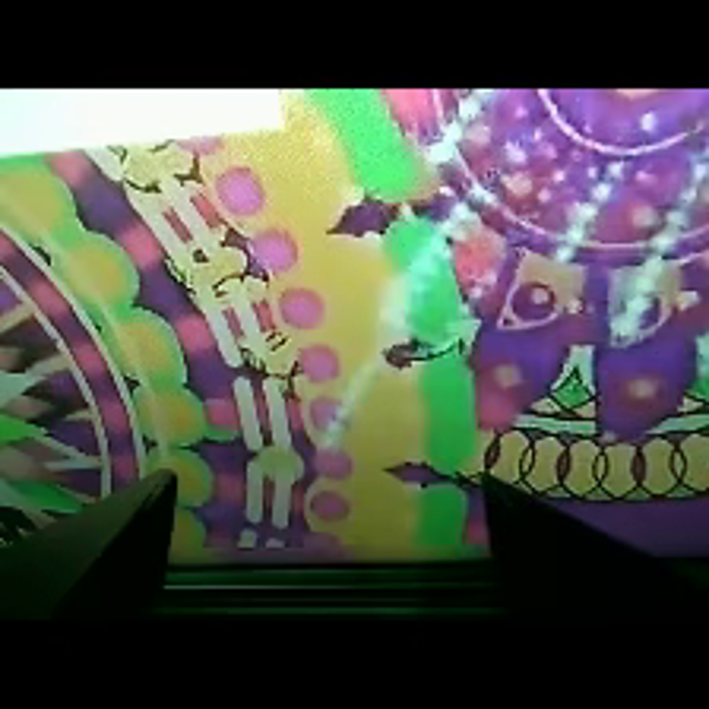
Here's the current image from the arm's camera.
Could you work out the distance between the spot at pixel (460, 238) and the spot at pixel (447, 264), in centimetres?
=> About 1.1 cm
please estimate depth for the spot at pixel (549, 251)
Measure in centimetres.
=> About 26.9 cm
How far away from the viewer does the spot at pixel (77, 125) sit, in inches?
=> About 10.5 in
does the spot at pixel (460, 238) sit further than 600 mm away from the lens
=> No
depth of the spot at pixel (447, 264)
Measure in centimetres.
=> About 27.7 cm
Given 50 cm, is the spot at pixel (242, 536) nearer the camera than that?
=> Yes
